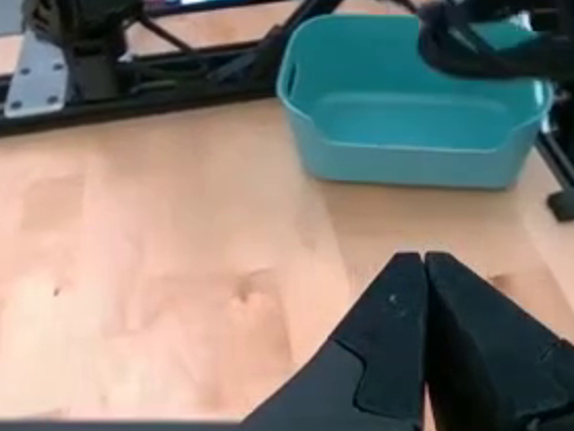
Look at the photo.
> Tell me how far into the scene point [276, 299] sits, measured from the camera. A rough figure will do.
approx. 465mm
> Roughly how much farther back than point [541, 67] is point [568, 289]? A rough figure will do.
approx. 180mm
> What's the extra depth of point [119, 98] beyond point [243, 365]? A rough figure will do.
approx. 184mm
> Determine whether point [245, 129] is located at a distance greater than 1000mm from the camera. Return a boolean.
false
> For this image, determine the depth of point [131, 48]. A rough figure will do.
approx. 676mm
